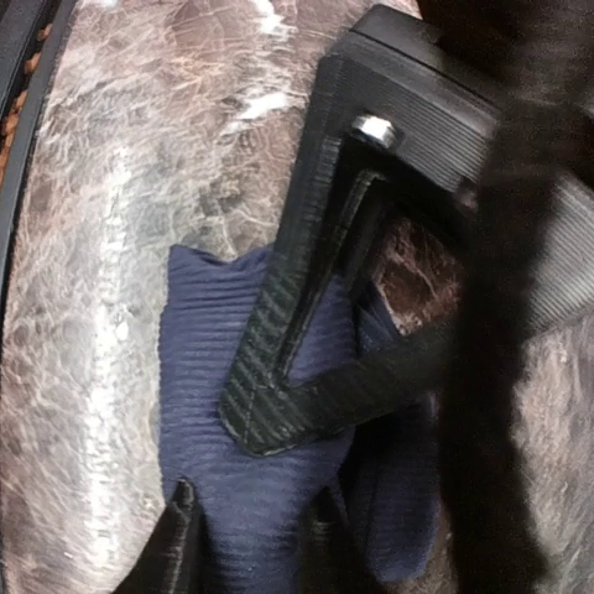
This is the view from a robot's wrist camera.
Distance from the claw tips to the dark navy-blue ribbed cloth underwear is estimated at 3.7 cm.
